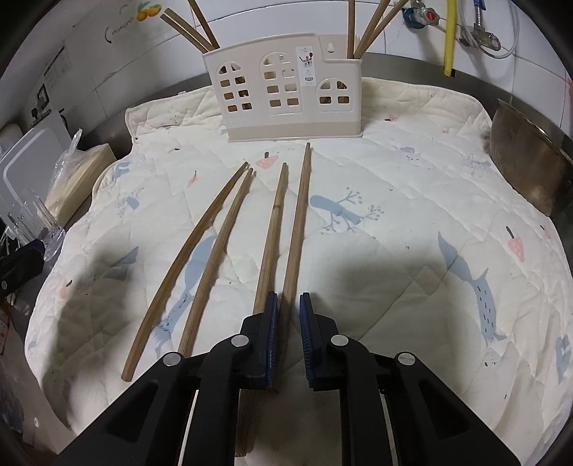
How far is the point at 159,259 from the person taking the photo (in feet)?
0.553

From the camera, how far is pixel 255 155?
0.827 ft

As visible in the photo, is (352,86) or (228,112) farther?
(228,112)

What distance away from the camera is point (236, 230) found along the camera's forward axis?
0.173 meters

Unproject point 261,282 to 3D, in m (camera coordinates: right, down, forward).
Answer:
(-0.015, 0.024, 0.136)

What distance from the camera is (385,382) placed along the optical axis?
0.064m

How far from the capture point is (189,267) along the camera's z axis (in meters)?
0.157

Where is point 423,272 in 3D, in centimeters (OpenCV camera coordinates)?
(9.0, 1.9, 12.4)

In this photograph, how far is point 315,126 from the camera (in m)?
0.251

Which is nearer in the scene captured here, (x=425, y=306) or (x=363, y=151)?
(x=425, y=306)

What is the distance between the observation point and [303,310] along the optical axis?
4.30 inches

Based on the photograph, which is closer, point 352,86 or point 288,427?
point 288,427

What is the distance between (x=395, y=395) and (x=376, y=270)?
8.7 centimetres

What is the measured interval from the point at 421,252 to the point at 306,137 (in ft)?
0.673

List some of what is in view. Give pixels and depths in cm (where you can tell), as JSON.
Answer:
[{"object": "quilted cloth", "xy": [412, 222], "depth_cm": 15.3}, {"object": "metal pot", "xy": [526, 165]}, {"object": "beige slotted utensil holder", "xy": [286, 97], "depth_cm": 22.5}]

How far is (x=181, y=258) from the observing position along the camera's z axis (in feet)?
0.525

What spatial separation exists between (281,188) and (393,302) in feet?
0.437

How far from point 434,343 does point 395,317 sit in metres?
0.031
